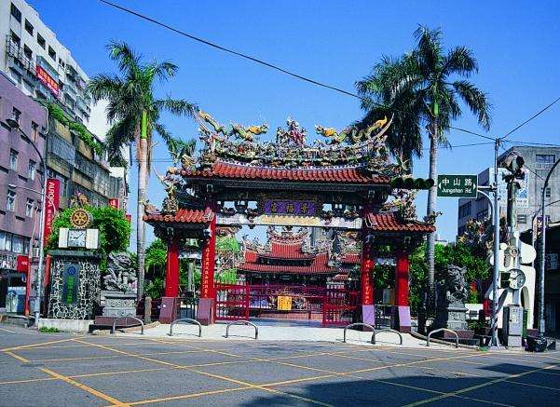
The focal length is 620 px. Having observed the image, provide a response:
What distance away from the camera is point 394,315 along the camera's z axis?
83.9ft

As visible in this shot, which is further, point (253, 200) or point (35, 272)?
point (35, 272)

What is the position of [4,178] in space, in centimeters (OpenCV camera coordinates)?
(-2043, -186, 4566)

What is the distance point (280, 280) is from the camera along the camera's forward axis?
51406 millimetres

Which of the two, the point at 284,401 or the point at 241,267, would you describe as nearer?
the point at 284,401

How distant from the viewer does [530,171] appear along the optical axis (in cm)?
6188

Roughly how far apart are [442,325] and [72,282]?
1432cm

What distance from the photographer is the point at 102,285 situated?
2462cm

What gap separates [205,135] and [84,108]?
54.4 meters

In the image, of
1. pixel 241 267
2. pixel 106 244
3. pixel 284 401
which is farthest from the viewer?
pixel 241 267

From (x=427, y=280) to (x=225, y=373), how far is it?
2409cm

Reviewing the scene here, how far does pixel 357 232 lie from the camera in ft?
89.8

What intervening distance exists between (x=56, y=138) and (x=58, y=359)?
4378 centimetres

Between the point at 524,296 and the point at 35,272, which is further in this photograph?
the point at 35,272

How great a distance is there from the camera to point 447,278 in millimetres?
23156

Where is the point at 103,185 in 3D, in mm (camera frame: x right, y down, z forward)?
(-20002, -2011, 70000)

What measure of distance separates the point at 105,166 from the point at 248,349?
57.0 meters

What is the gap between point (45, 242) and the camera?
41.7 metres

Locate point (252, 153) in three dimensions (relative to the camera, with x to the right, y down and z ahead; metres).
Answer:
(-1.23, -2.21, 27.11)

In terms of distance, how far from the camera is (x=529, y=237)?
4447cm

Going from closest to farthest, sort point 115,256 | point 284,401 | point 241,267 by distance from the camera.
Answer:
1. point 284,401
2. point 115,256
3. point 241,267

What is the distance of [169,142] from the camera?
37.3m

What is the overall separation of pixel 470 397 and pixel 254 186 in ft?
52.3
